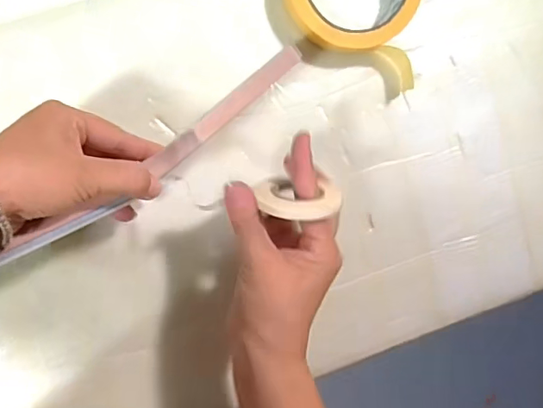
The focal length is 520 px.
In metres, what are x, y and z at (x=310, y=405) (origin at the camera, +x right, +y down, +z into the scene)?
(0.023, 0.119, 0.316)

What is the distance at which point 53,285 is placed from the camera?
37.9cm

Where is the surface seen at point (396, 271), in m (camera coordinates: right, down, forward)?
(0.101, 0.054, 0.427)

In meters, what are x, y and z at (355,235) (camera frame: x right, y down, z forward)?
(0.067, 0.025, 0.416)

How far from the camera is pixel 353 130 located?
40.4 centimetres

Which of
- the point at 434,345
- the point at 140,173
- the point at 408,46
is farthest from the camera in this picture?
the point at 434,345

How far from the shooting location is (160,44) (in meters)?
0.374

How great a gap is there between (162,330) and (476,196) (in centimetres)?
27.1

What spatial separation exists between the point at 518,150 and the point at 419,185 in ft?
0.297

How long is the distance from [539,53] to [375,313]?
0.821ft

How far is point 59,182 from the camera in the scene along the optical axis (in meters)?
0.266

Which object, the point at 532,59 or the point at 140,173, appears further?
the point at 532,59

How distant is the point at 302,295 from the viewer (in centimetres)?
31.1

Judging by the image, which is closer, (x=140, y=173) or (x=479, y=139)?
(x=140, y=173)

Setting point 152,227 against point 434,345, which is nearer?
point 152,227

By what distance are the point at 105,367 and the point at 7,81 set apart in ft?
0.722

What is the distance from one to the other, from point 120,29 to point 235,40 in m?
0.085

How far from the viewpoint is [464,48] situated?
40.9cm

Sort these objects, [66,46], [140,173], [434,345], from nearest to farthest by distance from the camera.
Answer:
[140,173]
[66,46]
[434,345]

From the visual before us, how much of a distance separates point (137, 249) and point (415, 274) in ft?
0.729

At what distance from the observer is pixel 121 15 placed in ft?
1.204

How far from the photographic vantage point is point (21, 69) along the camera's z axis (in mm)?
353

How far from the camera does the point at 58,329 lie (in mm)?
382
